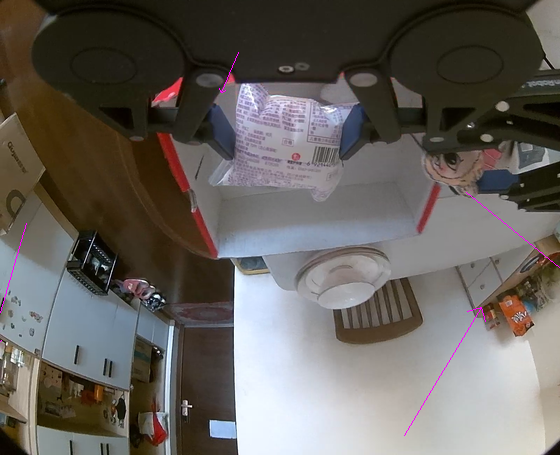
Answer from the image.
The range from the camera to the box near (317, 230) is 13.3 inches.
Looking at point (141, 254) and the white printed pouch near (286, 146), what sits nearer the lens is the white printed pouch near (286, 146).
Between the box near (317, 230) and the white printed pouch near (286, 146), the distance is 8.6 inches.
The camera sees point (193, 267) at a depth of 75.0 inches.
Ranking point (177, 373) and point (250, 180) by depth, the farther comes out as point (177, 373).
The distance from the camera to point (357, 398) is 36.4 inches.
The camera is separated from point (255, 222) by 13.9 inches.
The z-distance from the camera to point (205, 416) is 80.7 inches.
